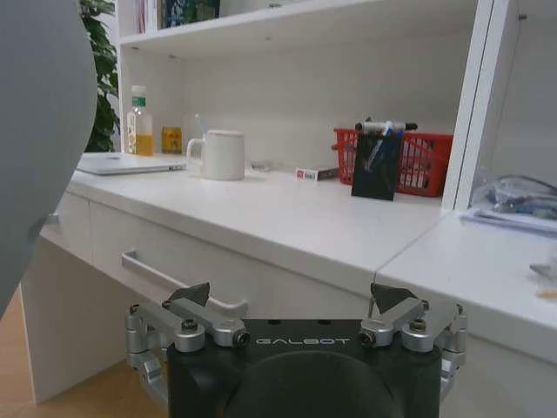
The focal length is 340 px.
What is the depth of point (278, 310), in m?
0.352
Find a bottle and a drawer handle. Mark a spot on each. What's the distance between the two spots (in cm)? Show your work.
Bottle: at (140, 144), depth ≈ 101.5 cm
Drawer handle: at (229, 309), depth ≈ 36.4 cm
Offset in the image plane ≈ 46.5 cm
Depth offset = 101.5 - 36.4 = 65.1 cm
Distance = sqrt(offset in the image plane^2 + depth offset^2) = sqrt(46.5^2 + 65.1^2) = 80.0 cm
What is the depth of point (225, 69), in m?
1.085
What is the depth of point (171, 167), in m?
0.791
